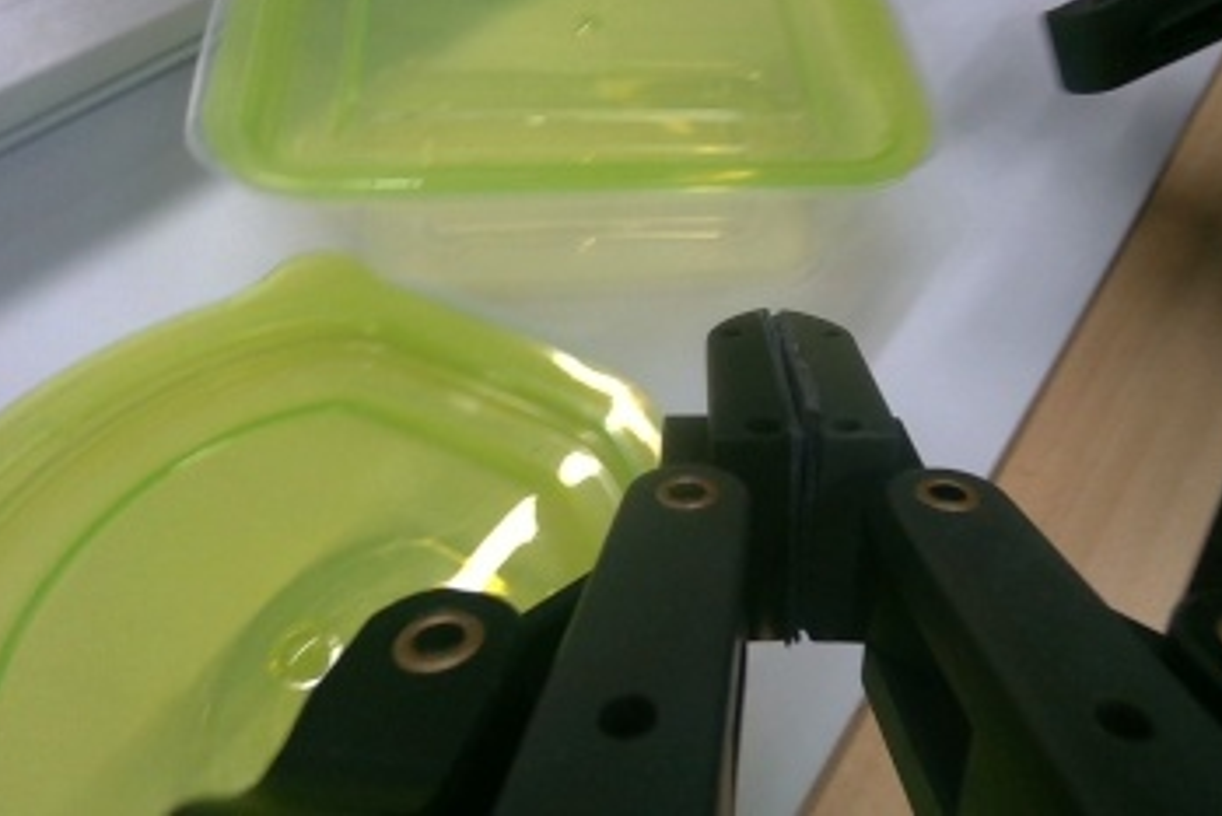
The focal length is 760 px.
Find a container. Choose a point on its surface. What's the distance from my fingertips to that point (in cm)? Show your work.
Where the fingertips would meet: pixel (789, 409), depth ≈ 11.2 cm
Container: pixel (568, 127), depth ≈ 22.8 cm
Ahead = object depth − fingertip depth = 22.8 − 11.2 = 11.6 cm
Right of the fingertips ≈ -5.6 cm
Down from the fingertips ≈ -8.3 cm
Distance = √(ahead² + right² + down²) = √(11.6² + (-5.6)² + (-8.3)²) = 15.3 cm
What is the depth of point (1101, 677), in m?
0.055
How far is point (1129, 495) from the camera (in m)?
0.205
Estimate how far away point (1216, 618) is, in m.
0.064
